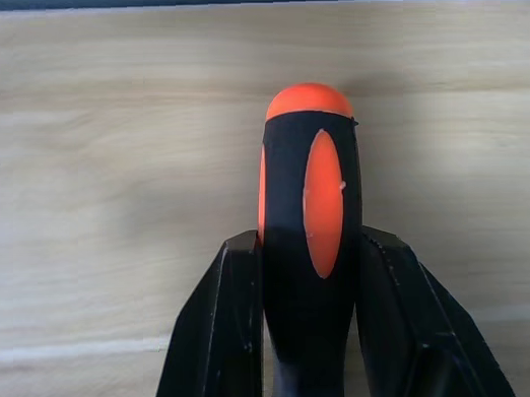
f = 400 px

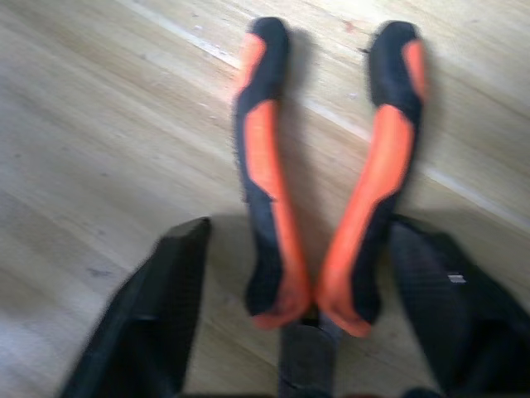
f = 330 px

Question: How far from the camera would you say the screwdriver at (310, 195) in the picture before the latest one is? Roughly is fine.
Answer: 0.09 m

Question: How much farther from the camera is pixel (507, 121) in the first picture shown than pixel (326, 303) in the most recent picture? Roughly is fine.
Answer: 0.04 m

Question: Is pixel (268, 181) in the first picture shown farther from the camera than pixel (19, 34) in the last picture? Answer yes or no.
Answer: no

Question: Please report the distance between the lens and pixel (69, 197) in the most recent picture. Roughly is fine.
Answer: 0.11 m

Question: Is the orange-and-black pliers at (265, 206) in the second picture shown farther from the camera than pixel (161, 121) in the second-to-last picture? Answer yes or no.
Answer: no

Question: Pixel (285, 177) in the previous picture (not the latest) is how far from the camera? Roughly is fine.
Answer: 0.09 m

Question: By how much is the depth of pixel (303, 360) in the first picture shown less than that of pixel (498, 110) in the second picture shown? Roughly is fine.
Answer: 0.02 m

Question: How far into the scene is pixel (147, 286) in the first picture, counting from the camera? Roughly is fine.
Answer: 0.11 m

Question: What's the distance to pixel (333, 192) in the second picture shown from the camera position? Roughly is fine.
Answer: 0.11 m

